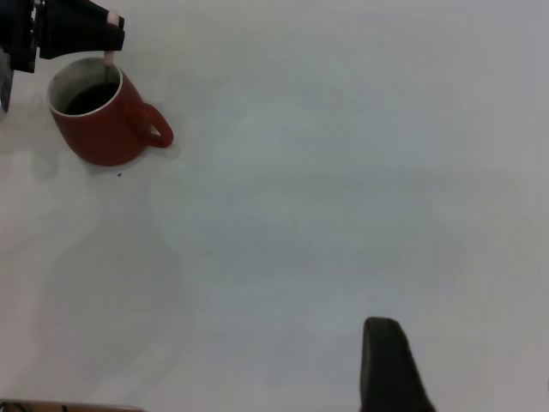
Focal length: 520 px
Prompt: In this picture, how far from the camera is the point at column 255, row 237?
Response: 0.532 meters

Prompt: Camera-to-point at column 286, row 196 range?
Response: 0.553 meters

Prompt: Under 0.2 meters from the camera, the point at column 250, row 277?
Response: no

